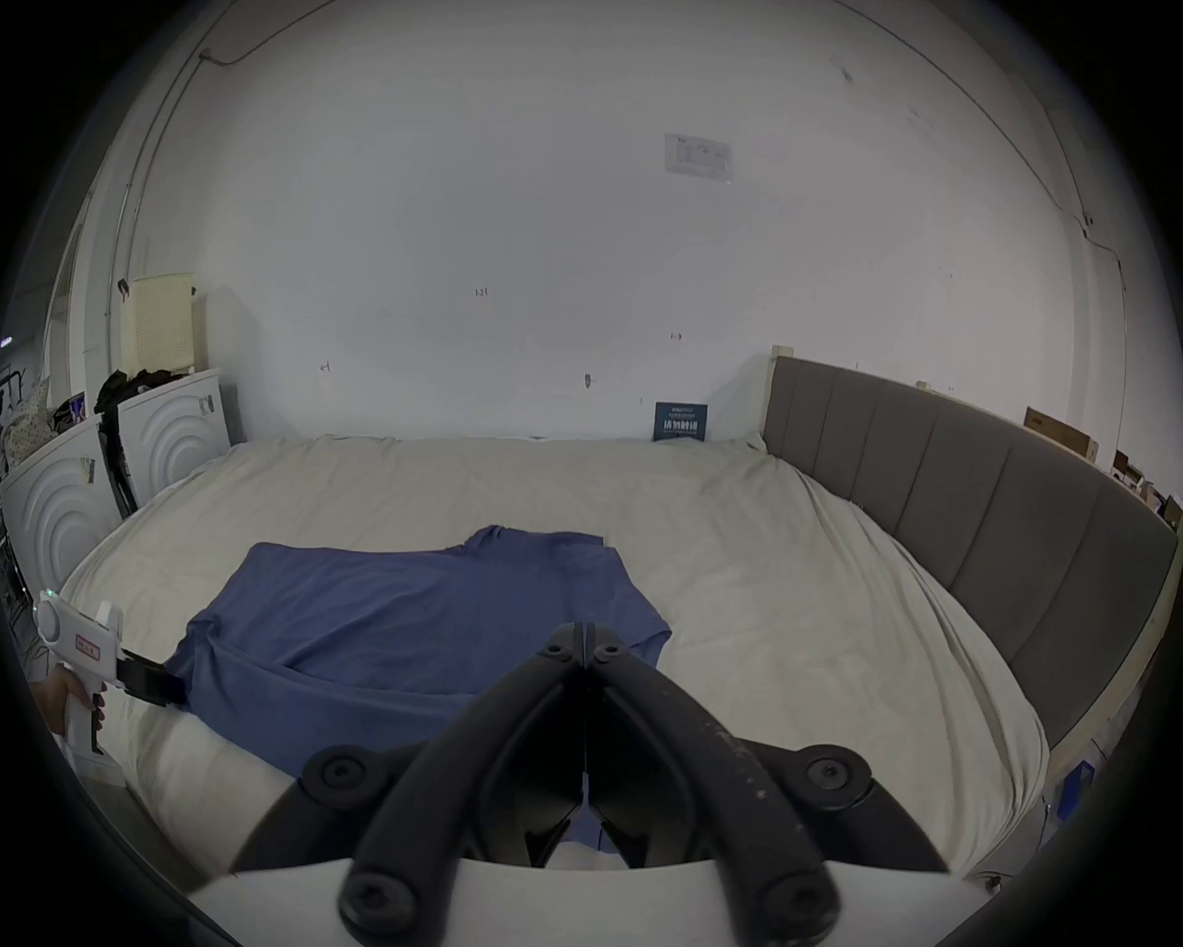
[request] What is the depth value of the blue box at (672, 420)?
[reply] 113.7 cm
